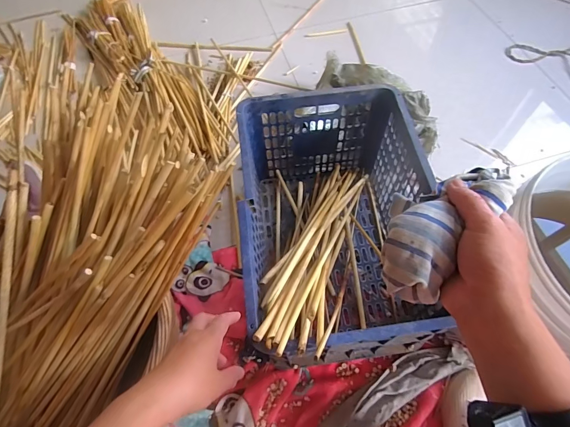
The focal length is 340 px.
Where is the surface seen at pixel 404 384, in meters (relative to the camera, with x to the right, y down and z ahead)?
(0.233, 0.334, 0.658)

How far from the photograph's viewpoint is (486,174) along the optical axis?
30.8 centimetres

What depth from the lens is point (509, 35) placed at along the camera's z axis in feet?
3.943

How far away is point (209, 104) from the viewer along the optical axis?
107.1cm

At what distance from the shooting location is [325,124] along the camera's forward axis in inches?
30.51

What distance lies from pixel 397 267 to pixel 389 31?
50.31 inches

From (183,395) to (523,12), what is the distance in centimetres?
166.3

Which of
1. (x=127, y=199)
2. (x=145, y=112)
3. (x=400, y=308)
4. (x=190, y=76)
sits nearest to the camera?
(x=127, y=199)

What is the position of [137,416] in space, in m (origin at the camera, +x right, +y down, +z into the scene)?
(-0.121, 0.167, 0.284)

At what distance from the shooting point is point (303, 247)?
24.58 inches

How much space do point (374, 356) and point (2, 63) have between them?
5.163 feet

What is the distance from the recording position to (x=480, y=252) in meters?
0.252

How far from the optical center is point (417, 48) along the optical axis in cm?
123.1

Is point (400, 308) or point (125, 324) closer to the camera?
point (125, 324)

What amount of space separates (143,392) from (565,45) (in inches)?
62.09

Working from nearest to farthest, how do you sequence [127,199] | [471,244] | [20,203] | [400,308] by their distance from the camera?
[471,244] < [127,199] < [20,203] < [400,308]

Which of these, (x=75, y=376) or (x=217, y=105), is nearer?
(x=75, y=376)

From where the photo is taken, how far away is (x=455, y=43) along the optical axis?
1215 mm

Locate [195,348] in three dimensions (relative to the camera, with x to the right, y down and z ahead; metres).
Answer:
(-0.091, 0.136, 0.348)

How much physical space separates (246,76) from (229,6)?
17.57 inches

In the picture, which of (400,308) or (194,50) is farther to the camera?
(194,50)

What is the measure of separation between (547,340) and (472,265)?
65mm

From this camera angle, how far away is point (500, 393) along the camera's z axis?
0.236m
